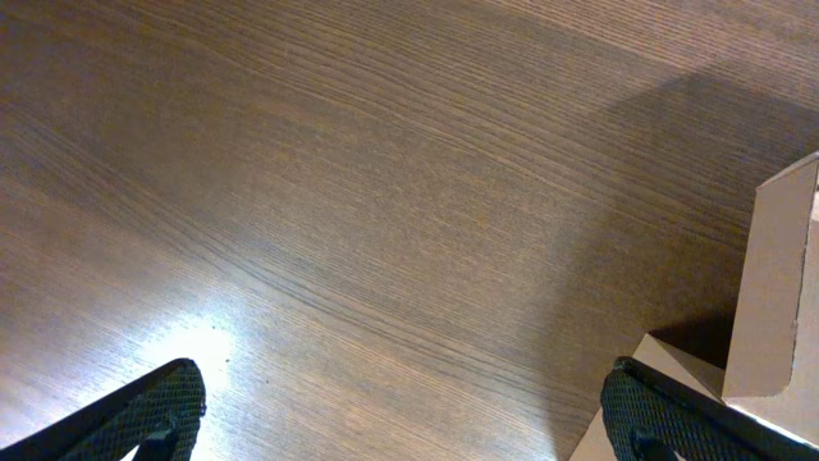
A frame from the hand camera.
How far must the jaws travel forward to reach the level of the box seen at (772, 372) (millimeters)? Roughly 70 mm.
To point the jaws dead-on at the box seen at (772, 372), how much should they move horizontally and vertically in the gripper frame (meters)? You'd move 0.166 m to the right and 0.068 m down.
